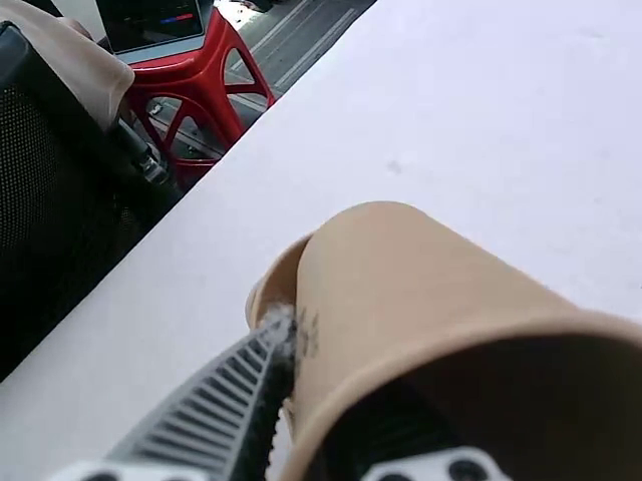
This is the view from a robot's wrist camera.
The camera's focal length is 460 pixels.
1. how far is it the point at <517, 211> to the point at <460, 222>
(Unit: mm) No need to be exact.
roughly 38 mm
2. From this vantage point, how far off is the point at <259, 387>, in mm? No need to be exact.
roughly 103 mm
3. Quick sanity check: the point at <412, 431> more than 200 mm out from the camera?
no
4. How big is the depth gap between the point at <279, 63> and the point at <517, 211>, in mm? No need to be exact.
roughly 1148 mm
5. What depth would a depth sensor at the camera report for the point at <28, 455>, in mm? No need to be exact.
roughly 317 mm
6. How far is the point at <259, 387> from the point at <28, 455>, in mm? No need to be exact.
roughly 309 mm
